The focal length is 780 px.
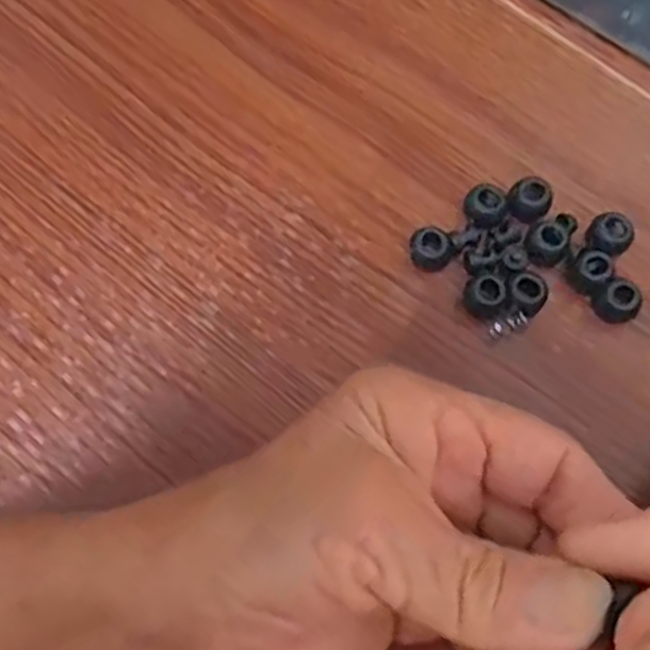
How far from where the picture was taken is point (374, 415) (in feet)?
0.591

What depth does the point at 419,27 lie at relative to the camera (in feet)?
1.072

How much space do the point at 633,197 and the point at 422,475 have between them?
0.176m

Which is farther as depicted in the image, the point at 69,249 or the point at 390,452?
the point at 69,249

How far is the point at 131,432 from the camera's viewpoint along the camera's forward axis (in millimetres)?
271

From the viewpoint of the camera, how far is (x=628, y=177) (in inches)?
11.91

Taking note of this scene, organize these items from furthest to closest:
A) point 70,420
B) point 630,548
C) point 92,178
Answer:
point 92,178 → point 70,420 → point 630,548

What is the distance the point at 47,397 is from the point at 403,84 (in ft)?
0.607

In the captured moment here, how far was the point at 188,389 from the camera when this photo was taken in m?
0.276

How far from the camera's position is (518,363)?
27.7 cm

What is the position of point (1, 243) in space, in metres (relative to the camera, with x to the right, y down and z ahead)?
(-0.120, -0.030, 0.290)

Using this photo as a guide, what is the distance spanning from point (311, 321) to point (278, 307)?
0.013m

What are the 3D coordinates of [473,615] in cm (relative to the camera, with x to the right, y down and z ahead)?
(3.1, 6.1, 16.2)

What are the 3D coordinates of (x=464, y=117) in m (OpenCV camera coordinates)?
(0.056, -0.083, 0.313)

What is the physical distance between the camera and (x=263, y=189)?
0.985 ft

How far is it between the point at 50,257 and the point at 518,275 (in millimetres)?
170

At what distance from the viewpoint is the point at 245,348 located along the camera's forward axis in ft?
0.921

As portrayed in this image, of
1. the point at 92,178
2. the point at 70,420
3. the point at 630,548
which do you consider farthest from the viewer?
the point at 92,178

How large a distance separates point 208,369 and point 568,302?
133mm

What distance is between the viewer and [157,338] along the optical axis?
0.280 metres

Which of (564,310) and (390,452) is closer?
(390,452)

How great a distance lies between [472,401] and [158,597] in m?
0.083

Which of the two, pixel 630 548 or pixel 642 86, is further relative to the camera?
pixel 642 86
